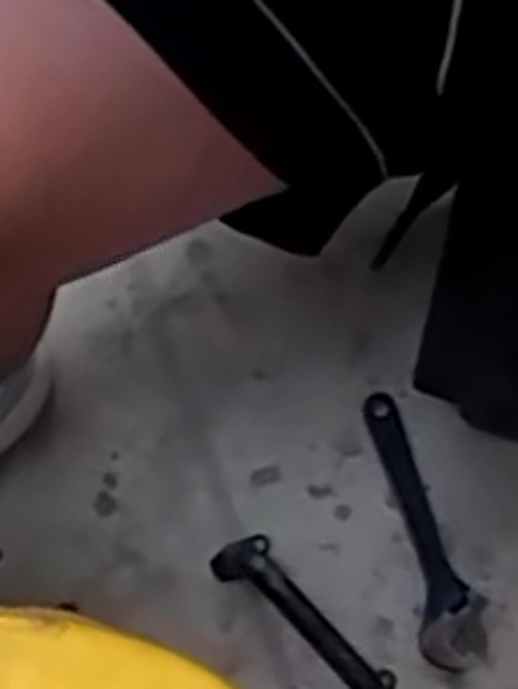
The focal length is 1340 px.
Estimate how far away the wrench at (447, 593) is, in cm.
91.4
